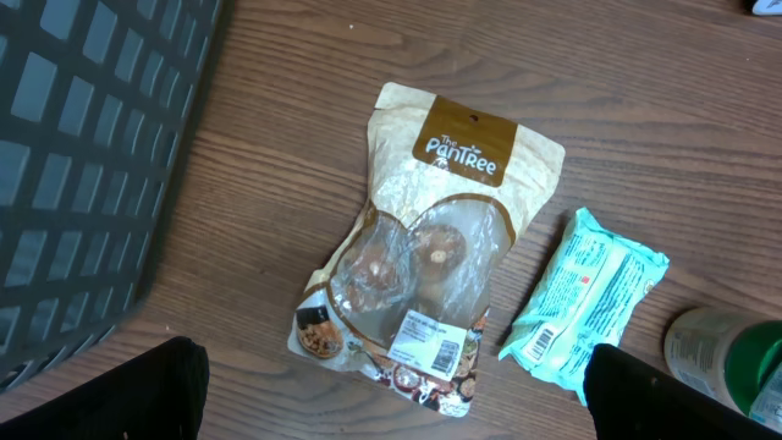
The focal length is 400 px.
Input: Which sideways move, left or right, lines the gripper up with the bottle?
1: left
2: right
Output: 2
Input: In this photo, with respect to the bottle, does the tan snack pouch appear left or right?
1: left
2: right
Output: 1
